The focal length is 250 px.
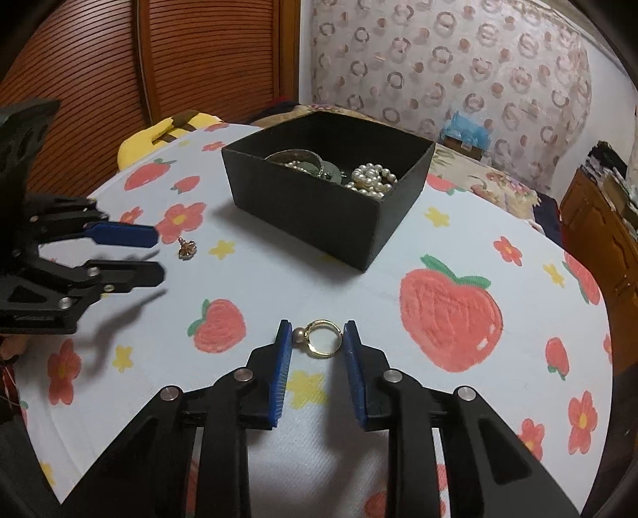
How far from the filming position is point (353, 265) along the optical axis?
15.7cm

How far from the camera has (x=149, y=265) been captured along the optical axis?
0.403 feet

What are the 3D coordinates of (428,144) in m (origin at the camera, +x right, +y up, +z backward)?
(0.096, 0.109, -0.178)

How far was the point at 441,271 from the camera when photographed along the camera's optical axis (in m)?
0.16

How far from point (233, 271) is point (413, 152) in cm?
18.0

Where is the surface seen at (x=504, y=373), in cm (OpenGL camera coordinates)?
(11.4, -6.4, -10.8)

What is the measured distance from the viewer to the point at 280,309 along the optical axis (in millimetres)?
139

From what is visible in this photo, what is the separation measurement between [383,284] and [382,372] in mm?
75

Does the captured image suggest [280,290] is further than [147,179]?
No

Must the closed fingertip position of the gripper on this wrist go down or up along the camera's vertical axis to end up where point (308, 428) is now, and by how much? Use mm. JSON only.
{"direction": "down", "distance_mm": 38}

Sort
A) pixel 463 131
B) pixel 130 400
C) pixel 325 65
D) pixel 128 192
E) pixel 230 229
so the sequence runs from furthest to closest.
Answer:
pixel 325 65
pixel 463 131
pixel 128 192
pixel 230 229
pixel 130 400

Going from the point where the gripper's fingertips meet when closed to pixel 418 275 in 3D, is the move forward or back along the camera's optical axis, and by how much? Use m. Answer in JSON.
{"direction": "forward", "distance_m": 0.026}

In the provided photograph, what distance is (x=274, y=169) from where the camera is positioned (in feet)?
0.46

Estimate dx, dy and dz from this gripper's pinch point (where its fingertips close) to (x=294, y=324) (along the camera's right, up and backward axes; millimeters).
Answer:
(-14, 6, -4)

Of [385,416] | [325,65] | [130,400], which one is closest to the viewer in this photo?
[385,416]

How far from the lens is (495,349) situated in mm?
119

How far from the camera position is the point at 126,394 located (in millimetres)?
96

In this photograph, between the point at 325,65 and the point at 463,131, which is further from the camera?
the point at 325,65

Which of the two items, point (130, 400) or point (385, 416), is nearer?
point (385, 416)

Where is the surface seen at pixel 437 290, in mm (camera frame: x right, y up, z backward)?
(78, -14, -148)

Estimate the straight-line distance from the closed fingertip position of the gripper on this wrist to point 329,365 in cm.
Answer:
1.7

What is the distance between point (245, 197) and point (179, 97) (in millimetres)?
882

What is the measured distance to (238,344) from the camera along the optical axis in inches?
4.89

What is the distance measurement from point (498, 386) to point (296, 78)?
2406 mm

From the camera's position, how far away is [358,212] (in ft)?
0.41

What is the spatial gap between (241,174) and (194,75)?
0.93m
